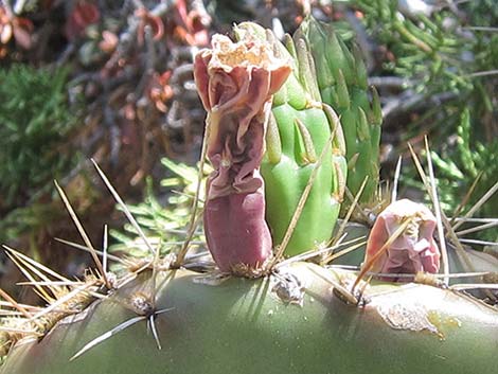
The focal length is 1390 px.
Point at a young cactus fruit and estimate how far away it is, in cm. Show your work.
Pixel: (236, 147)
Edge pixels: (236, 272), (247, 33)
Apparent span = sqrt((247 - 236)^2 + (272 - 33)^2) = 239 px
Physical span: about 4.1 cm
Depth = focal length * physical span / apparent span = 1390 * 4.1 / 239 = 23.8 cm
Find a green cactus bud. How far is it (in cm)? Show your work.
Pixel: (348, 104)
Edge pixels: (312, 17), (373, 203)
Apparent span = sqrt((373 - 312)^2 + (203 - 17)^2) = 196 px
Physical span: about 4.3 cm
Depth = focal length * physical span / apparent span = 1390 * 4.3 / 196 = 30.5 cm
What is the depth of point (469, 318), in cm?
23.5
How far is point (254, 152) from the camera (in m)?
0.238
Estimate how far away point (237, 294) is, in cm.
23.9
